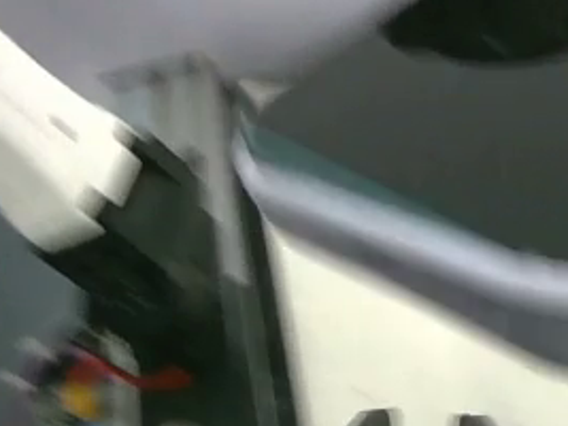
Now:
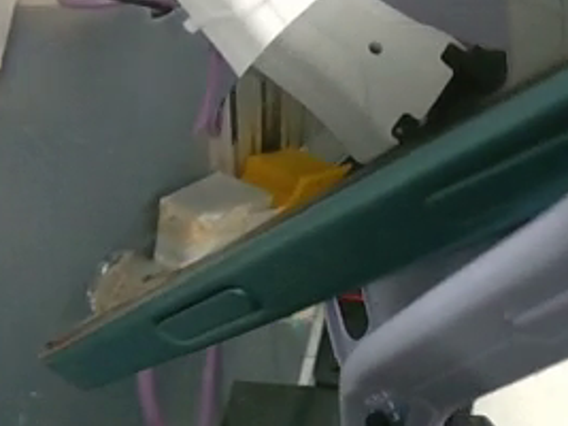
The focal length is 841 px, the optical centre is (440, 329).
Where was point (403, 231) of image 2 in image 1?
moved
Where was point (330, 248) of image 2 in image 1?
moved
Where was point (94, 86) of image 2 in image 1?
out of view
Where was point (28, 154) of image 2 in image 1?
out of view
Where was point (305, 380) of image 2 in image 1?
out of view
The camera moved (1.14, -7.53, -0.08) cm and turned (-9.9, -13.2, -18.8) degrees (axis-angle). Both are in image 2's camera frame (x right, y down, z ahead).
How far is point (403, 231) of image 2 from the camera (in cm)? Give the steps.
In image 1: it moved, so can't triangulate
Depth by eye ≈ 9.3 cm
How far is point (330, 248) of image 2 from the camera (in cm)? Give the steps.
In image 1: it moved, so can't triangulate
Depth by eye ≈ 9.7 cm
